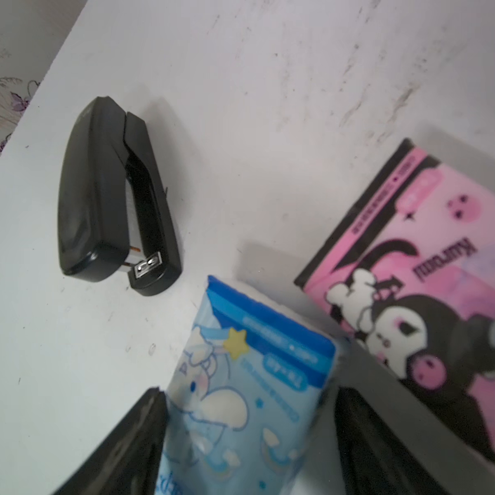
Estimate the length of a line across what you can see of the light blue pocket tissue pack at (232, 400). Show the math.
True span ~ 4.6 cm
Endpoints: (171, 378), (310, 429)
Span in the image = sqrt((310 - 171)**2 + (429 - 378)**2) = 148 px
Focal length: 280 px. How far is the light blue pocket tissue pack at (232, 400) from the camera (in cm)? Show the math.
Depth = focal length * true span / span in the image = 280 * 4.6 / 148 = 8.7 cm
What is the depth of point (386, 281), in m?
0.073
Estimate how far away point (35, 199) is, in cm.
22.0
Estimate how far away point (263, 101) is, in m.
0.135
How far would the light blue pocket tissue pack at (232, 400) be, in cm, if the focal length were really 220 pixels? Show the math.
Depth = focal length * true span / span in the image = 220 * 4.6 / 148 = 6.8 cm
